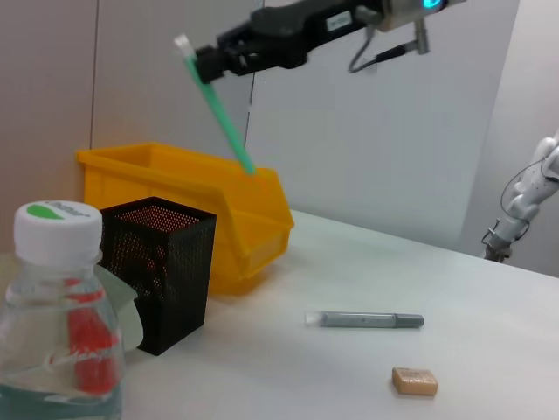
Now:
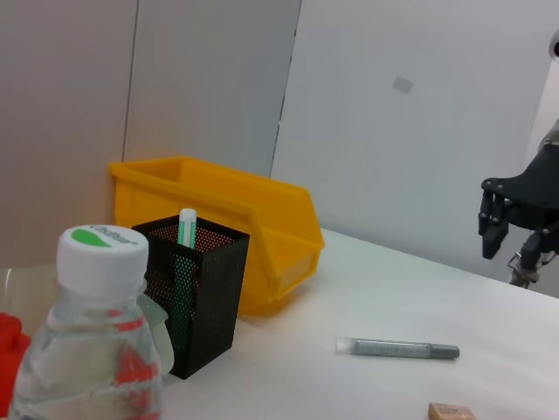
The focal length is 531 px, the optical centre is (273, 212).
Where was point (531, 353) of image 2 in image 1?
[493, 320]
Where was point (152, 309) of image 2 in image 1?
[120, 288]
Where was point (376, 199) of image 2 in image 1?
[347, 180]
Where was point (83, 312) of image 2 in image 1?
[40, 282]
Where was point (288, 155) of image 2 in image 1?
[260, 139]
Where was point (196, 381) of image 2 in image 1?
[168, 357]
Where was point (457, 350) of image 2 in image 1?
[421, 319]
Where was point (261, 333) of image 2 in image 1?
[233, 311]
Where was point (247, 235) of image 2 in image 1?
[214, 215]
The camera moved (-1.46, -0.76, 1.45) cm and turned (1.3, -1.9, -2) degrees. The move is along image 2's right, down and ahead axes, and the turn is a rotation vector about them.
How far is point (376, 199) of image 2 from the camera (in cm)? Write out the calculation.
Match in image 1: (347, 180)
Lens distortion: small
With the camera's turn undone = (347, 180) rotated by (-1.3, 1.9, 2) degrees = (366, 195)
Shift in x = 366 - 376 = -10 px
Pixels from centre = 366 - 273 = 93 px
Depth = (focal length * move right - pixels from centre * move ahead) / shift = (531 * (-1.46) - 93 * 1.45) / (-10) = (-775.26 - 134.85) / (-10) = -910.11 / (-10) = 91.0 cm
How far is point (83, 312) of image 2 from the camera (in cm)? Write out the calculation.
Match in image 1: (40, 282)
Lens distortion: small
With the camera's turn undone = (40, 282) rotated by (-1.3, 1.9, 2) degrees = (58, 285)
Shift in y = 285 - 312 = -27 px
Pixels from centre = 285 - 212 = 73 px
Depth = (focal length * move down - pixels from centre * move ahead) / shift = (531 * (-0.76) - 73 * 1.45) / (-27) = (-403.56 - 105.85) / (-27) = -509.41 / (-27) = 18.9 cm
